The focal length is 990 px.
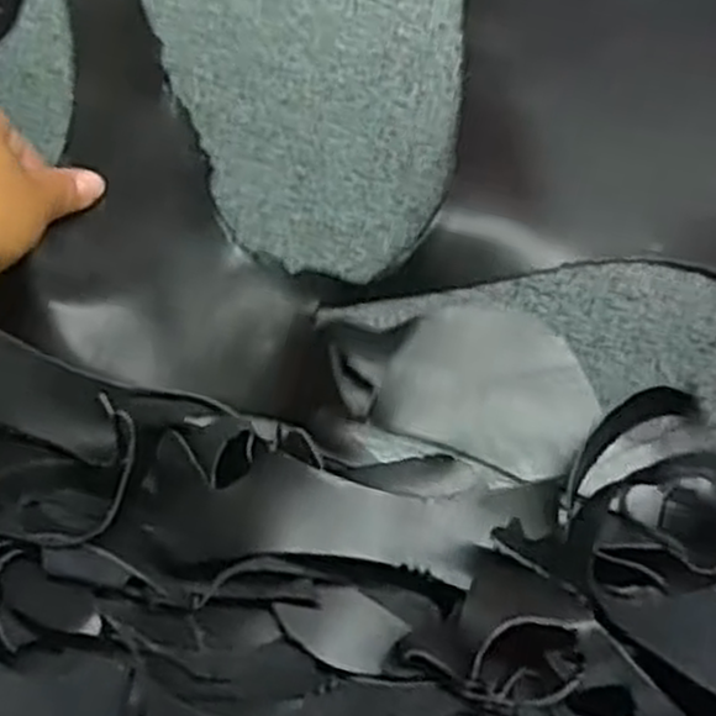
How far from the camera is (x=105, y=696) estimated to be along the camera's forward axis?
0.416m

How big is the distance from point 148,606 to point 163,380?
3.86 inches

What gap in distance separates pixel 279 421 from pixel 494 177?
155 millimetres

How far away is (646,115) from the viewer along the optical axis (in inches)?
18.87

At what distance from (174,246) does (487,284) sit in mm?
151

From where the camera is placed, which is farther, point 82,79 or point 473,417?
point 82,79

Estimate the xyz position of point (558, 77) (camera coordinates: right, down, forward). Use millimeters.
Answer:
(100, -139, 484)

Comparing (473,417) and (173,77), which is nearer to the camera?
(473,417)

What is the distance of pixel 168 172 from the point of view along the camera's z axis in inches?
19.14

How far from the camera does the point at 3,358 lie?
447mm

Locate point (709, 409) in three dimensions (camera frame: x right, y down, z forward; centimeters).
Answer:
(15.5, 2.2, 44.1)

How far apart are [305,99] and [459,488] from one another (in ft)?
0.696

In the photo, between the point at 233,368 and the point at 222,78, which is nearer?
the point at 233,368

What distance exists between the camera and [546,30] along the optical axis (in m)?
0.492

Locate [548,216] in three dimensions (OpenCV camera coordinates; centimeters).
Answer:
(9.1, -6.8, 47.0)

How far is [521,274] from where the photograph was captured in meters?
0.463

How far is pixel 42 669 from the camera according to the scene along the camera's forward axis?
0.432 m

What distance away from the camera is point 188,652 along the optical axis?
16.72 inches

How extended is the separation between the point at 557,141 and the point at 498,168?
0.108 ft

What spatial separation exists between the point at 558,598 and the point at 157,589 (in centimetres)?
16.9

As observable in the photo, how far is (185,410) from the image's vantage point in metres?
0.447
